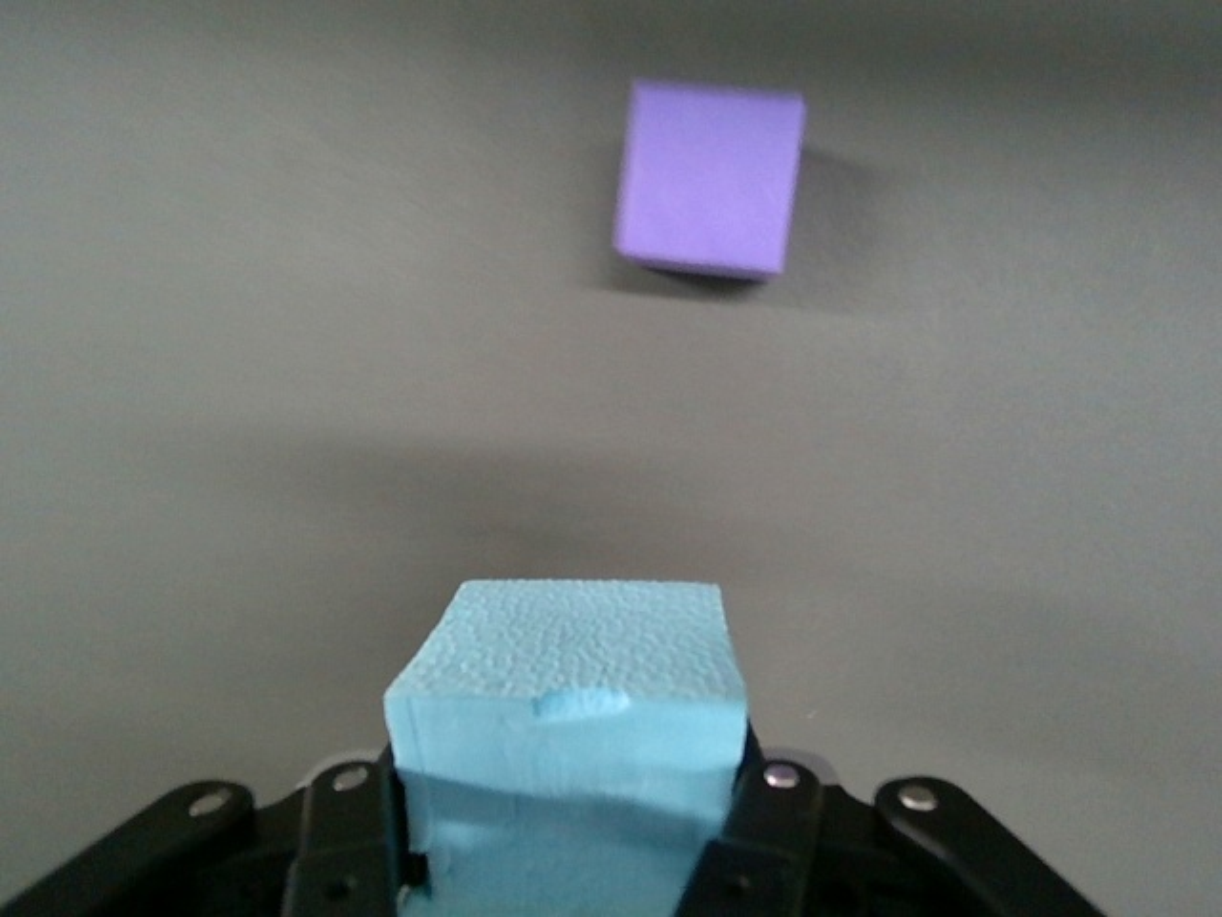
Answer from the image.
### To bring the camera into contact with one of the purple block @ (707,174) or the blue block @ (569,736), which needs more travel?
the purple block

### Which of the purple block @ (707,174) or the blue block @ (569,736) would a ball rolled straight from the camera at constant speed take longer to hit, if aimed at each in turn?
the purple block

